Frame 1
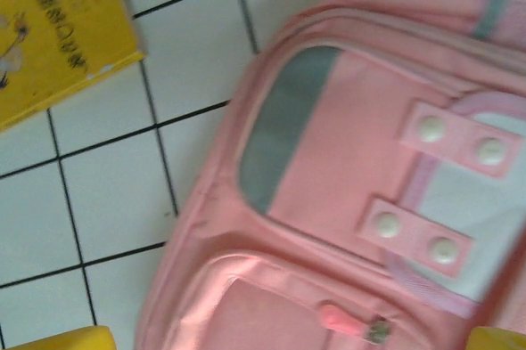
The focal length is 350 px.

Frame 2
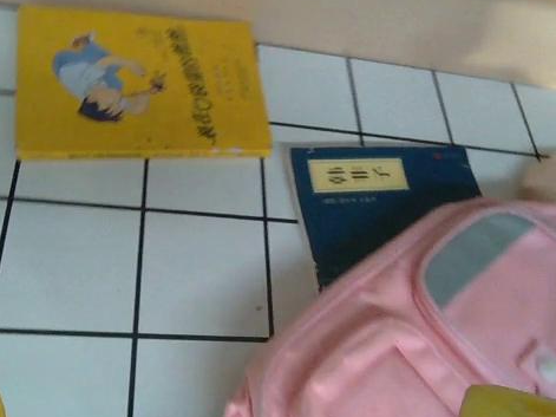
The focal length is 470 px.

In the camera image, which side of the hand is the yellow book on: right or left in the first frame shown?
Left.

